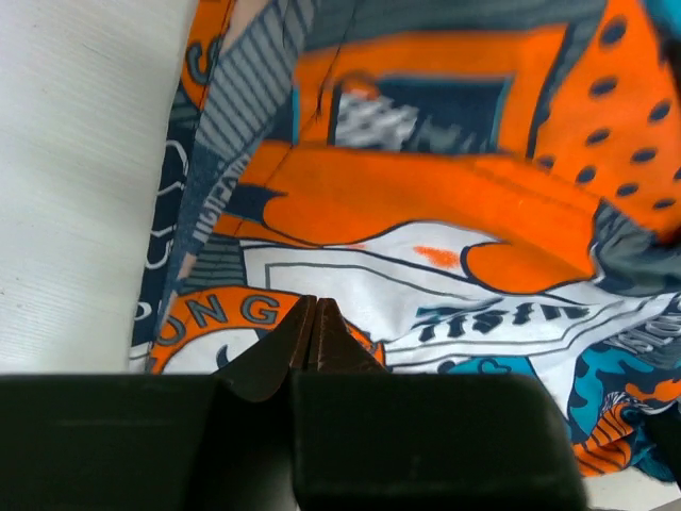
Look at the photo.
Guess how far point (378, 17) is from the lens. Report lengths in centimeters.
Depth: 13.6 centimeters.
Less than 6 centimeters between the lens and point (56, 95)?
no
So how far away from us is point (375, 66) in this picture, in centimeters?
14.6 centimeters.
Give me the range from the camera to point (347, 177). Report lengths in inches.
6.9 inches or so.
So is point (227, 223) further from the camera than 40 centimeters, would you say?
no
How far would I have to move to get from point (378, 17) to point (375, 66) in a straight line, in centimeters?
About 1.5 centimeters, straight-line.
